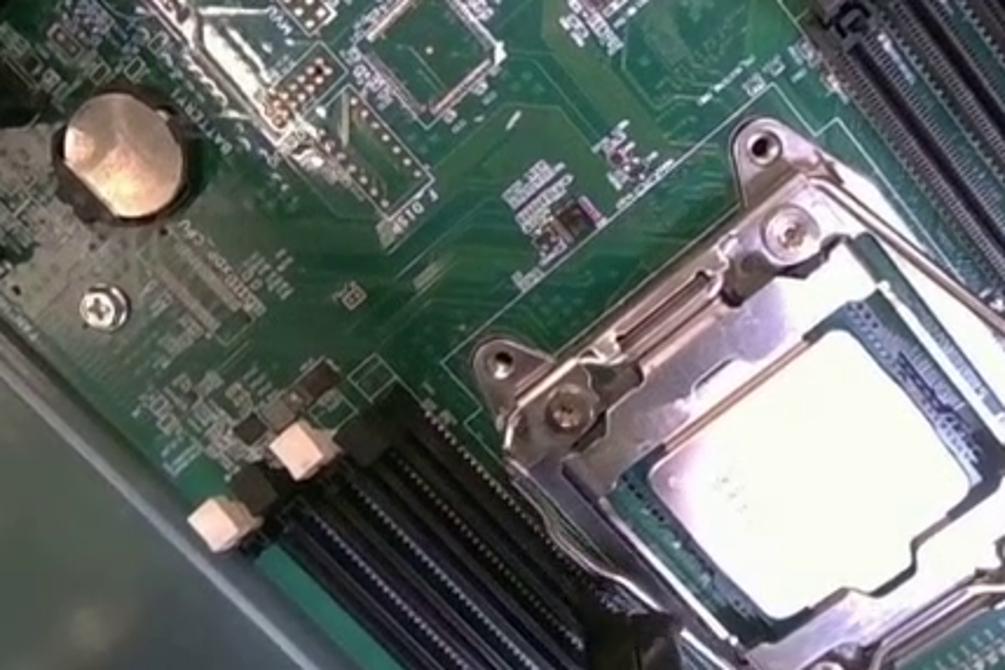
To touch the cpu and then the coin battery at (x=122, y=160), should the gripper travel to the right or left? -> left
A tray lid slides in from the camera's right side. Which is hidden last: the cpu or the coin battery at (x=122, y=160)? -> the coin battery
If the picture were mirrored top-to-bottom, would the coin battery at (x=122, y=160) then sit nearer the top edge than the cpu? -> no
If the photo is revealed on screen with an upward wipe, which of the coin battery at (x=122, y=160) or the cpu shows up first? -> the cpu
